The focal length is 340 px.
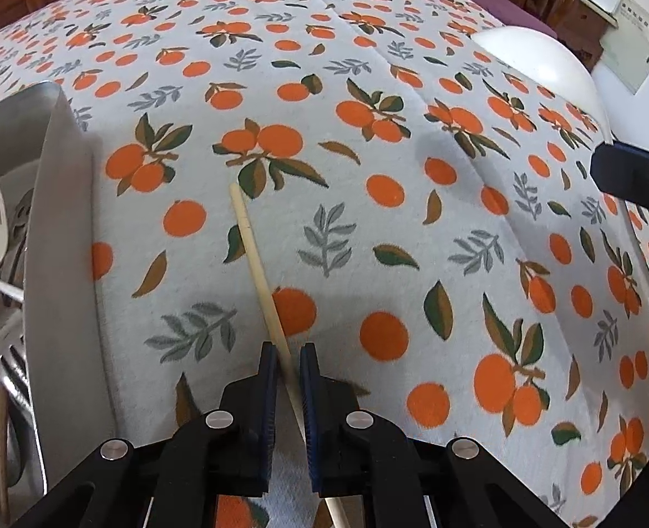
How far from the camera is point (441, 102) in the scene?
0.726ft

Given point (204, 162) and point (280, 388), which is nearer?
point (280, 388)

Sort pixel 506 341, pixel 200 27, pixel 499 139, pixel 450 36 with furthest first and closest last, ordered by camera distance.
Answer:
1. pixel 450 36
2. pixel 200 27
3. pixel 499 139
4. pixel 506 341

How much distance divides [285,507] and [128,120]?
0.747 feet

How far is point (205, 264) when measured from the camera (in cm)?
14.2

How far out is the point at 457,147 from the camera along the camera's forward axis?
0.199 metres

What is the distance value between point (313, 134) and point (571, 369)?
0.641 feet

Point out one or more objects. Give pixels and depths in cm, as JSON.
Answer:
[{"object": "tablecloth", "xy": [400, 236], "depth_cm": 16.1}, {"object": "tray", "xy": [67, 203], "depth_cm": 11.5}]

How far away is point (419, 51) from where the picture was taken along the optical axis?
0.849ft

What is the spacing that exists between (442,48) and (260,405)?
0.338 m

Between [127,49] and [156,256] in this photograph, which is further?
[127,49]

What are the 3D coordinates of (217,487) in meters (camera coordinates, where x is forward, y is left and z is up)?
(0.062, 0.023, -0.050)

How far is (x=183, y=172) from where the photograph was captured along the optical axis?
6.42 inches

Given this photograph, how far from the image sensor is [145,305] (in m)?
0.130

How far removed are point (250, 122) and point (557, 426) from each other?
0.237 m

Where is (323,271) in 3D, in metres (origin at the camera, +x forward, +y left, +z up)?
(0.148, 0.001, -0.003)

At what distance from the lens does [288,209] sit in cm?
16.0

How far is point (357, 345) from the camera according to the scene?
13.5cm
